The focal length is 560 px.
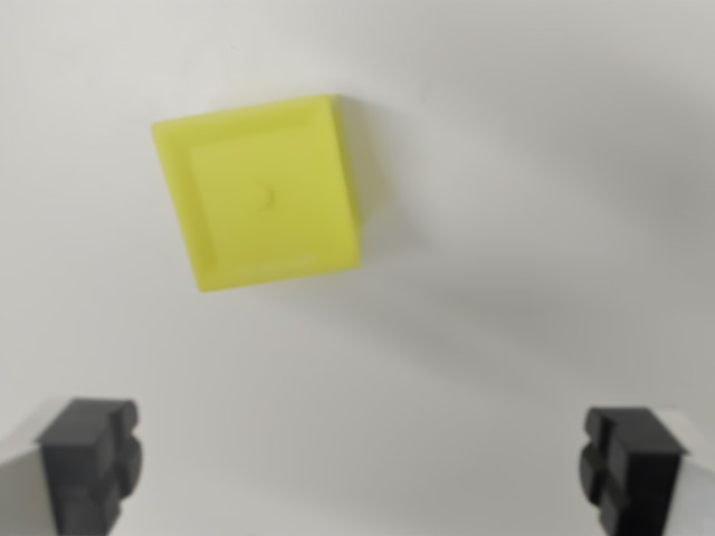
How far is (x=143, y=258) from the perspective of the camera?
0.777 feet

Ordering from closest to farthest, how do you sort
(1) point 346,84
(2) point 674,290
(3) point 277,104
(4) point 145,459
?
1. (3) point 277,104
2. (1) point 346,84
3. (2) point 674,290
4. (4) point 145,459

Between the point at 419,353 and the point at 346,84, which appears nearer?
the point at 346,84

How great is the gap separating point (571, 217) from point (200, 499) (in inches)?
8.26

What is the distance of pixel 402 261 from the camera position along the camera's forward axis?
9.30 inches

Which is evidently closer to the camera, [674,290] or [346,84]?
[346,84]

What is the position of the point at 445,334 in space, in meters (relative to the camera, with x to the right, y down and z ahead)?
(0.034, 0.028, 0.245)

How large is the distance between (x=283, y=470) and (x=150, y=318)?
0.09 m

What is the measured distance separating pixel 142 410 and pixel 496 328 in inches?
6.35

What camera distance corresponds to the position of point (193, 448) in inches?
10.25

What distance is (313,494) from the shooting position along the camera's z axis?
0.27 metres

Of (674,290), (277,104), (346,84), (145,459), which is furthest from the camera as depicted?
(145,459)

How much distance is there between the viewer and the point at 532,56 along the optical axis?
215mm

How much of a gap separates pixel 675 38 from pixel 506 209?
0.286ft

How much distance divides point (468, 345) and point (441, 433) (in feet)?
0.14

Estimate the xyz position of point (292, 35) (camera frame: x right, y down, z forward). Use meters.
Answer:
(-0.028, -0.088, 0.214)

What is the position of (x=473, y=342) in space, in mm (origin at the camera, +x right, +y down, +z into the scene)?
(46, 31, 245)

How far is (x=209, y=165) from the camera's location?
0.18 meters

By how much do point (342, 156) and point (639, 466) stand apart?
0.13 metres

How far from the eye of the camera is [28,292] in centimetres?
24.1

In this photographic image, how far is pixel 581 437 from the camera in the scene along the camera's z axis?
0.26m

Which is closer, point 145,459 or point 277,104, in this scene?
point 277,104

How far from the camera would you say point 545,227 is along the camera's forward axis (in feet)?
0.76
